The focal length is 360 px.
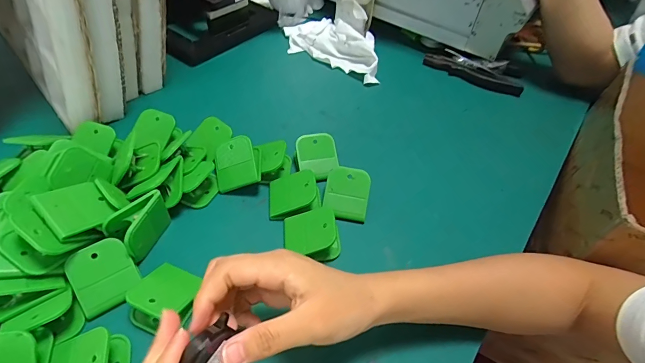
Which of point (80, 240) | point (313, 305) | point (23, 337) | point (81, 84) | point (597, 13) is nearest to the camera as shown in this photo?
point (313, 305)

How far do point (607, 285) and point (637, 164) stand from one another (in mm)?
368

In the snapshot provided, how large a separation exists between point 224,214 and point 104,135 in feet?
0.534

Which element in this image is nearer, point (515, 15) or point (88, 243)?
point (88, 243)

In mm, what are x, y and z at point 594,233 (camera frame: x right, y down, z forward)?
(249, 48, 328)

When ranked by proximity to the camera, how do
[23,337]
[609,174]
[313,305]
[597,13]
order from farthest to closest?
1. [597,13]
2. [609,174]
3. [23,337]
4. [313,305]

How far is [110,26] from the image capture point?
382 mm

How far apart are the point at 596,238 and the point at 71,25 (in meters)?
0.531

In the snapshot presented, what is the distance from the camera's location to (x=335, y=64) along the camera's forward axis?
566 mm

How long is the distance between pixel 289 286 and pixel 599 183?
1.053 feet

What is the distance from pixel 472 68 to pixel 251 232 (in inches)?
17.08

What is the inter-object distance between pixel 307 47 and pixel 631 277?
1.657 feet

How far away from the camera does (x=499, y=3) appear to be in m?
0.489

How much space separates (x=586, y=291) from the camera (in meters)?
0.295

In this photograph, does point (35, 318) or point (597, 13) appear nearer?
point (35, 318)

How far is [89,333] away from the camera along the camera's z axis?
0.272 meters

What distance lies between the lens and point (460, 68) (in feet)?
1.877

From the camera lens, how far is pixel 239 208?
389 mm

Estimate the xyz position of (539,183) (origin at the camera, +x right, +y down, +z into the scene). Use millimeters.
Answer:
(300, 3, 496)

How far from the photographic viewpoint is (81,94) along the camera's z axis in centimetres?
39.4

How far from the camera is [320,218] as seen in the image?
13.94 inches

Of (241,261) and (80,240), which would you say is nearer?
(241,261)

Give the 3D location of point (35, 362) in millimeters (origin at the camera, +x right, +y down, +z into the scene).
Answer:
(-208, 131, 260)
